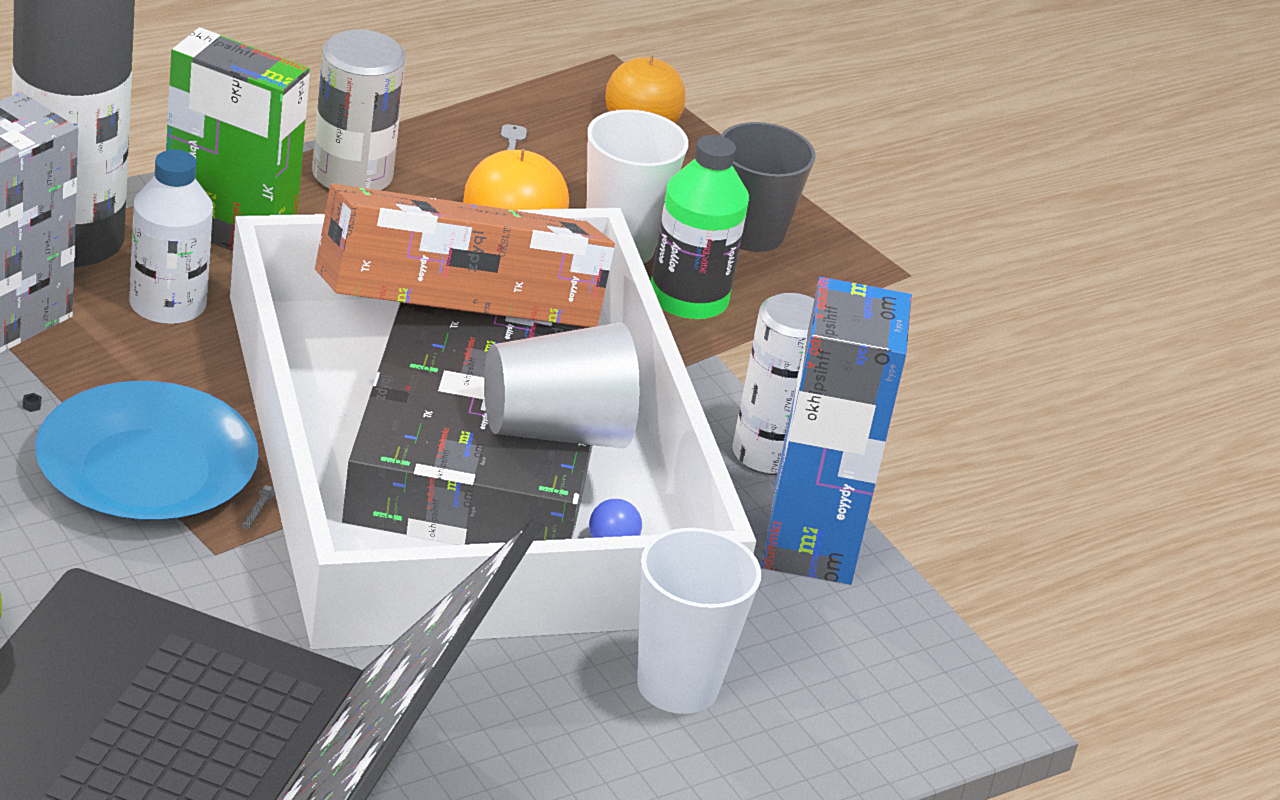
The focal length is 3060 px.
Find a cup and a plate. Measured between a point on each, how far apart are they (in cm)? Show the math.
Cup: at (565, 387), depth ≈ 212.2 cm
Plate: at (146, 450), depth ≈ 217.8 cm
Offset in the image plane ≈ 30.3 cm
Depth offset = 217.8 - 212.2 = 5.6 cm
Total distance = √(offset in the image plane² + depth offset²) = √(30.3² + 5.6²) = 30.8 cm
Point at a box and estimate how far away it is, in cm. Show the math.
Pixel: (463, 256)
Edges: (321, 236), (607, 278)
Apparent size = √((607 - 321)² + (278 - 236)²) = 289 px
True size ≈ 21.3 cm
Depth = focal length × true size / apparent size = 3060 × 21.3 / 289 = 225.5 cm
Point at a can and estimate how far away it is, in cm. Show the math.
Pixel: (358, 110)
Edges: (317, 107), (399, 114)
Apparent size = √((399 - 317)² + (114 - 107)²) = 82 px
True size ≈ 6.5 cm
Depth = focal length × true size / apparent size = 3060 × 6.5 / 82 = 242.6 cm
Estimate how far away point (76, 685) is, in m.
1.969
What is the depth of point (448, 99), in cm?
435.3
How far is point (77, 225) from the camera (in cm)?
232.4
